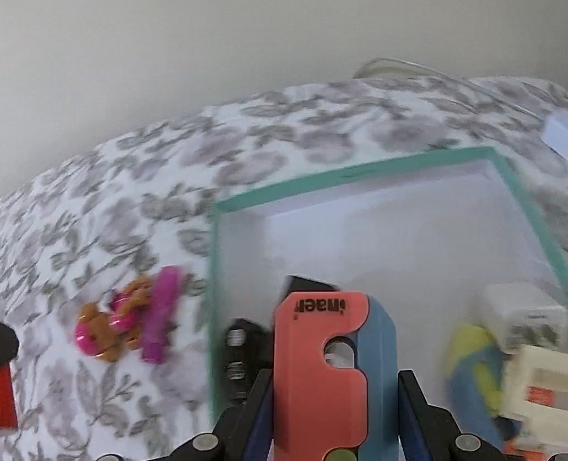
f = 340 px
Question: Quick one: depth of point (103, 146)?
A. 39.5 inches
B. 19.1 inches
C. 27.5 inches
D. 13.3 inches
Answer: B

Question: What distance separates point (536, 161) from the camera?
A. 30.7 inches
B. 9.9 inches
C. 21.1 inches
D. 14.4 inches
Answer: B

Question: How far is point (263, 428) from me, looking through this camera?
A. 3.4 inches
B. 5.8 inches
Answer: A

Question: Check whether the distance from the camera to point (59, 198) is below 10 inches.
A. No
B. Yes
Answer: A

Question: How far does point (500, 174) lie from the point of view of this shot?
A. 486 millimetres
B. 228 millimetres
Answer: B

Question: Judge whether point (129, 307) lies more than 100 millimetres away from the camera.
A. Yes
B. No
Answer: A

